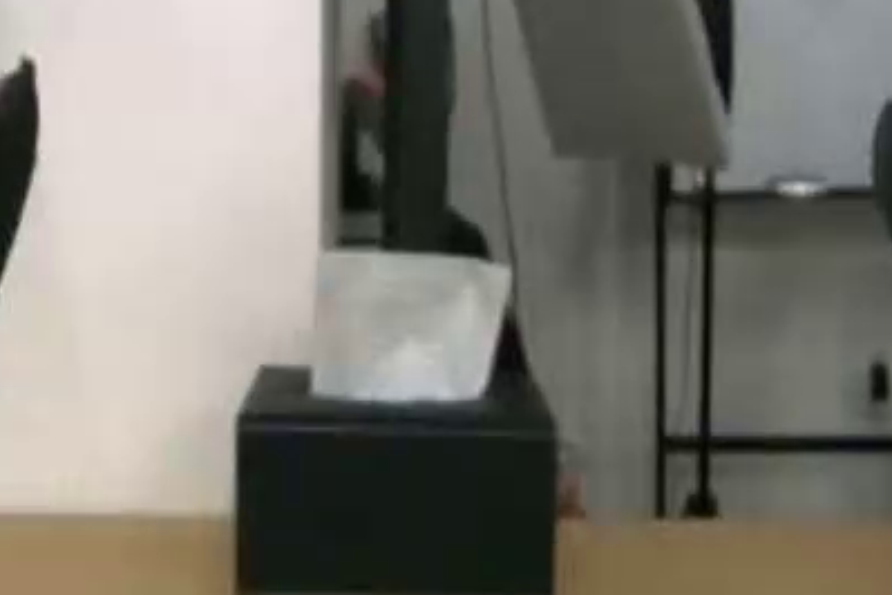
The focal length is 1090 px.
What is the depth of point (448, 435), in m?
0.679
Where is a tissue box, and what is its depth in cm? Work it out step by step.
Position in the image: (374, 508)
Edges: (239, 490), (558, 496)
Size in the image = sqrt((558 - 239)^2 + (496 - 490)^2) = 319 px
Real size: about 20.0 cm
Depth = focal length * real size / size in the image = 1090 * 20.0 / 319 = 68.3 cm
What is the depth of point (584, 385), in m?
3.023
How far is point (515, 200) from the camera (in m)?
3.017
